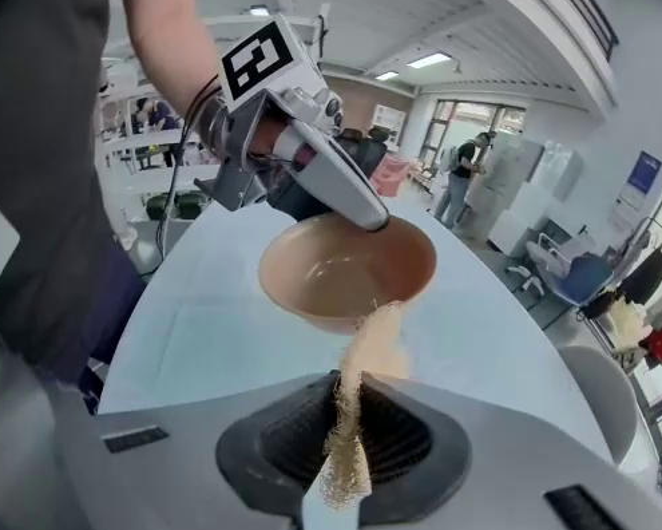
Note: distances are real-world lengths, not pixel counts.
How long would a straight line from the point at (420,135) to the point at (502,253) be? 3.91 m
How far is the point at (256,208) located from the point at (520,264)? 3.20 m
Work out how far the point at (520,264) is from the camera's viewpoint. 2.08 m
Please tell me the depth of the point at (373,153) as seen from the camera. 1.89 m
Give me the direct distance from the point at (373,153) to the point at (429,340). 2.09 m
